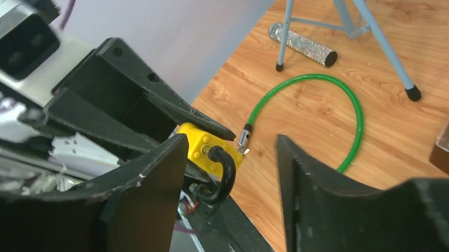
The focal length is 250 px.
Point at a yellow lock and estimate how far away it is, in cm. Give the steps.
Location: (202, 140)
Edge pixels: (199, 166), (215, 136)
Apparent size = √((215 − 199)² + (166 − 136)²) = 34 px
Physical size ≈ 2.4 cm
Depth = focal length × physical size ÷ apparent size = 250 × 2.4 ÷ 34 = 17.6 cm
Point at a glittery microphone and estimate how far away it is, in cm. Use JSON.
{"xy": [309, 48], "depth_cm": 59.6}
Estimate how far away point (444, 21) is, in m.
0.48
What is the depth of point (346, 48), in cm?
57.9
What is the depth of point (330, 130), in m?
0.50
